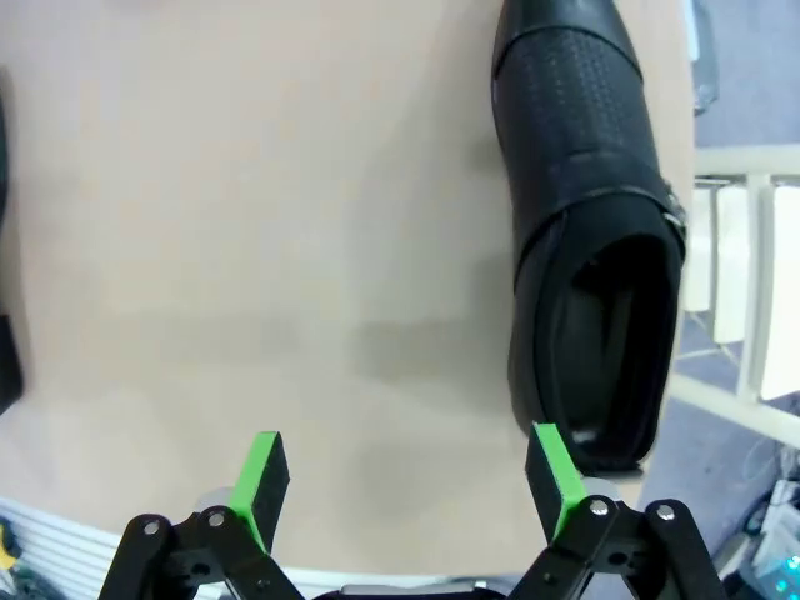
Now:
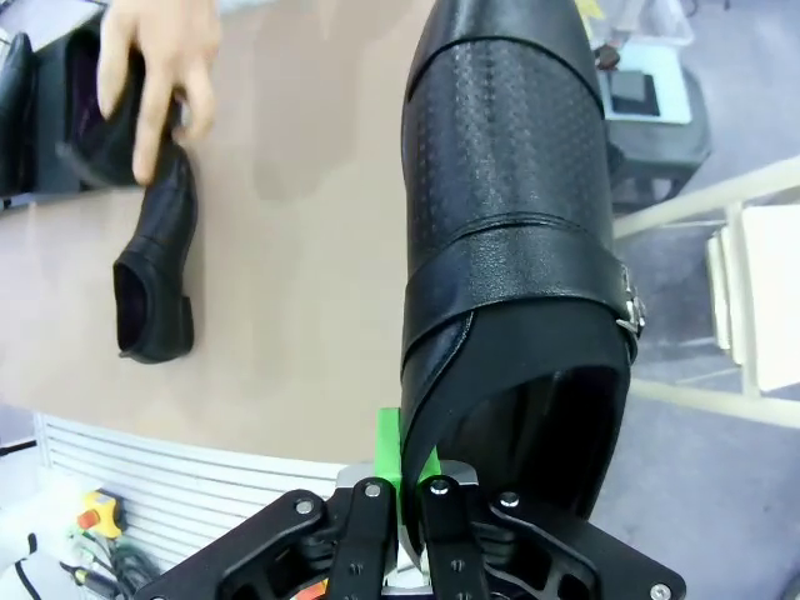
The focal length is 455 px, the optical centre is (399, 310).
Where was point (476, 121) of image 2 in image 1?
moved
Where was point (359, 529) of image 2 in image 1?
on the gripper
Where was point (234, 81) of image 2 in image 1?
out of view
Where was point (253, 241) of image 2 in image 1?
[79, 223]
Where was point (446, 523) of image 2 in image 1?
on the gripper
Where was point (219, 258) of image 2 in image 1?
[34, 251]
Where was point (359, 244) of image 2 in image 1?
[259, 232]
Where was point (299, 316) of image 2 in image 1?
[161, 357]
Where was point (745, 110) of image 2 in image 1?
[729, 54]
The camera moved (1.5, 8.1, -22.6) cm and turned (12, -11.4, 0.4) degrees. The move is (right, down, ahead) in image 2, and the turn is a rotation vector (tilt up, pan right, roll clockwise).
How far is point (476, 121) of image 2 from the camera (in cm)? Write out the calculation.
Same point in image 1: it moved, so can't triangulate
Estimated depth ≈ 12.6 cm
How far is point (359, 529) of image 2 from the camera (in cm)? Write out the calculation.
Same point in image 1: it moves with the camera, so can't triangulate
Estimated depth ≈ 9.0 cm
